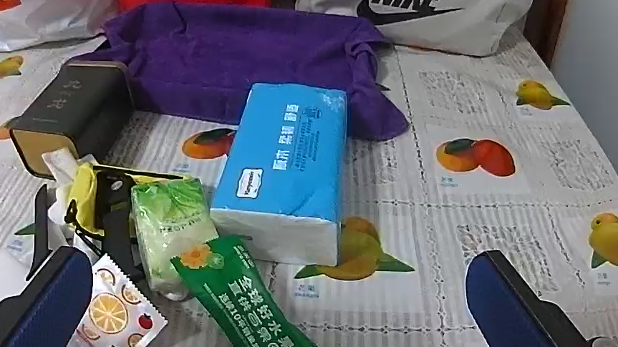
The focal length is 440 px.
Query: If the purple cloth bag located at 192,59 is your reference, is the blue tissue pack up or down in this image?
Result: down
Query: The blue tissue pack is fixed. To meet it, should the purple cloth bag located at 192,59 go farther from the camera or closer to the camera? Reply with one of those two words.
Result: closer
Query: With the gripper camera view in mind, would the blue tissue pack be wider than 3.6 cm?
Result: yes
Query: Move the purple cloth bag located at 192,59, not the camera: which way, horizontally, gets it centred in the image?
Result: right
